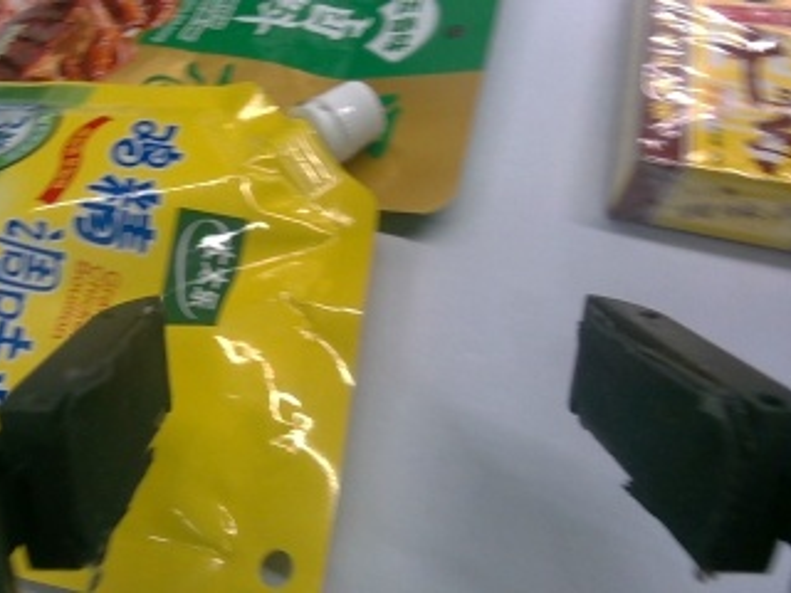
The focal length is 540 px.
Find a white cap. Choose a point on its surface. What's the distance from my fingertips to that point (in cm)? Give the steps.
Where the fingertips would meet: at (367, 327), depth ~ 11.2 cm
White cap: at (342, 112), depth ~ 16.1 cm
Ahead = object depth - fingertip depth = 16.1 - 11.2 = 4.9 cm
Right of the fingertips ~ -0.4 cm
Down from the fingertips ~ -6.1 cm
Total distance = sqrt(ahead**2 + right**2 + down**2) = sqrt(4.9**2 + (-0.4)**2 + (-6.1)**2) = 7.8 cm
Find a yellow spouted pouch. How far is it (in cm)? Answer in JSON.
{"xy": [18, 203], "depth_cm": 14.8}
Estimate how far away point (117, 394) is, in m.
0.074
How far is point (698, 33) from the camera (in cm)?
16.2
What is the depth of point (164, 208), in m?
0.144
